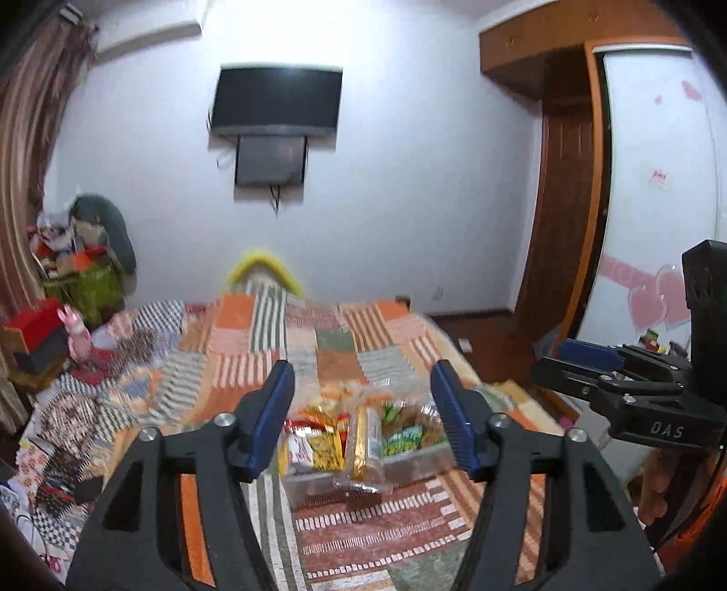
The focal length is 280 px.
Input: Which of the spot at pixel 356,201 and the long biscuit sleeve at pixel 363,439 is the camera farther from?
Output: the spot at pixel 356,201
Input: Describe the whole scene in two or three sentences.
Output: The room has white walls, with a dark screen mounted high on the far wall and wooden cabinetry on the right. A surface covered in colourful patchwork fabric fills the middle, with a container of wrapped snacks on it and various belongings piled on the left. Dark gripper jaws reach in from the bottom, and another device marked DAS is held at the right.
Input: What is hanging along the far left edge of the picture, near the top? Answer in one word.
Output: Curtain
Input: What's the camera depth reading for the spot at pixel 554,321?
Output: 1.81 m from the camera.
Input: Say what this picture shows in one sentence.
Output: A gripper with two dark jaws is held over a bin of packaged snacks on a patchwork-covered surface in a white-walled room.
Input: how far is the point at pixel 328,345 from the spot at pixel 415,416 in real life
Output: ~0.43 m
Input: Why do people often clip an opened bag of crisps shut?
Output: It keeps moist air out so the crisps stay crunchy for longer.
